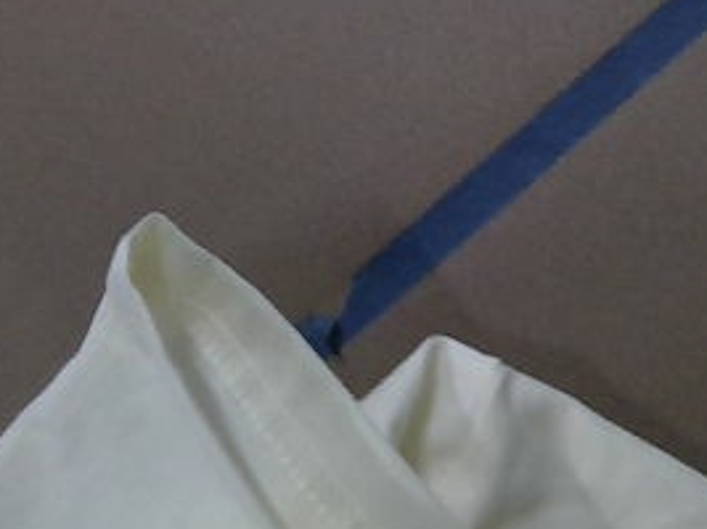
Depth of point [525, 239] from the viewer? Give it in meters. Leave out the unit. 0.24
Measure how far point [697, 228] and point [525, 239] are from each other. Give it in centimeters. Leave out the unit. 3
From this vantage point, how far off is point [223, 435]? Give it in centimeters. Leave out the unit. 24
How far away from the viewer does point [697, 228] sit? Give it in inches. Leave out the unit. 9
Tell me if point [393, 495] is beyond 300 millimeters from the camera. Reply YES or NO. NO
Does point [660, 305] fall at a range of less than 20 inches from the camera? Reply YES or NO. YES
